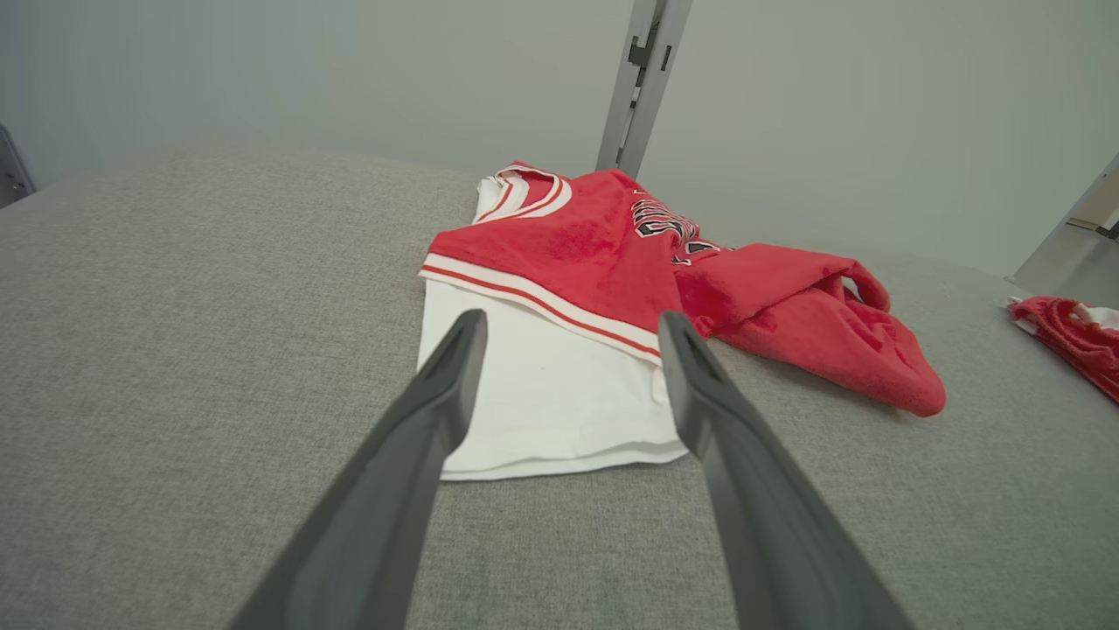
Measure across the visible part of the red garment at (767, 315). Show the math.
Physical size ≈ 30.9 cm
Opposite edges: (488, 211), (940, 381)
Size in the image = sqrt((940 - 488)^2 + (381 - 211)^2) = 483 px
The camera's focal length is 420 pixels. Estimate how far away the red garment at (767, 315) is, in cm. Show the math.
Depth = focal length * physical size / size in the image = 420 * 30.9 / 483 = 26.9 cm
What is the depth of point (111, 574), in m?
0.129
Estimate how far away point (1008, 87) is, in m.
0.679
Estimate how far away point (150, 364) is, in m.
0.185
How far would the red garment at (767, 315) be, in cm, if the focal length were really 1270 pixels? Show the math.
Depth = focal length * physical size / size in the image = 1270 * 30.9 / 483 = 81.2 cm
